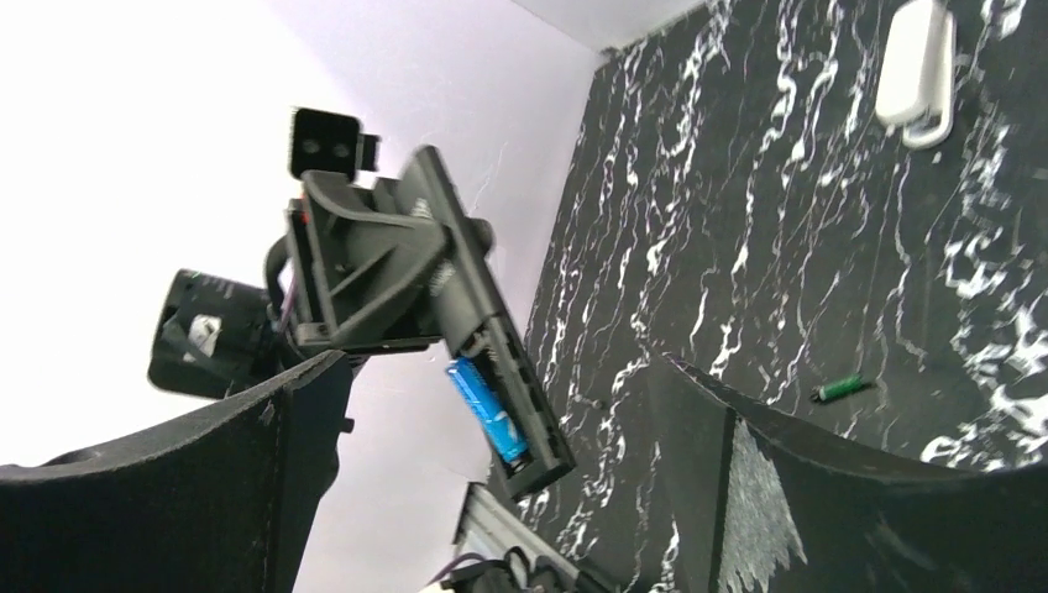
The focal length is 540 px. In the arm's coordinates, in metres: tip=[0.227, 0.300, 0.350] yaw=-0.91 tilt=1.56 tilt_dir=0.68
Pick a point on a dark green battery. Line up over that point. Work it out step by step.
Dark green battery: at (853, 383)
Spot straight below the gripper: (1025, 529)
Offset right in the picture ≈ -0.047 m
Offset up in the picture ≈ 0.110 m
Picture right, in the arm's axes = (cos(yaw), sin(yaw)) = (cos(-0.91), sin(-0.91)) = (0.614, -0.790)
Picture up, in the arm's axes = (-sin(yaw), cos(yaw)) = (0.790, 0.614)
Move = offset right × picture right + offset up × picture up = -0.047 × (0.614, -0.790) + 0.110 × (0.790, 0.614) = (0.058, 0.105) m
New position = tip + move = (0.227, 0.300) + (0.058, 0.105) = (0.285, 0.405) m
Length of the move = √(0.058² + 0.105²) = 0.120 m
Already lined up (within 0.02 m)? 0.120 ≥ 0.02, so no
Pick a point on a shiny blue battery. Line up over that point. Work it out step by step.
Shiny blue battery: at (503, 435)
Spot straight below the gripper: (1025, 529)
Offset right in the picture ≈ -0.045 m
Offset up in the picture ≈ 0.004 m
Picture right, in the arm's axes = (cos(yaw), sin(yaw)) = (cos(-0.91), sin(-0.91)) = (0.614, -0.790)
Picture up, in the arm's axes = (-sin(yaw), cos(yaw)) = (0.790, 0.614)
Move = offset right × picture right + offset up × picture up = -0.045 × (0.614, -0.790) + 0.004 × (0.790, 0.614) = (-0.024, 0.038) m
New position = tip + move = (0.227, 0.300) + (-0.024, 0.038) = (0.203, 0.338) m
Length of the move = √((-0.024)² + 0.038²) = 0.045 m
Already lined up (within 0.02 m)? 0.045 ≥ 0.02, so no
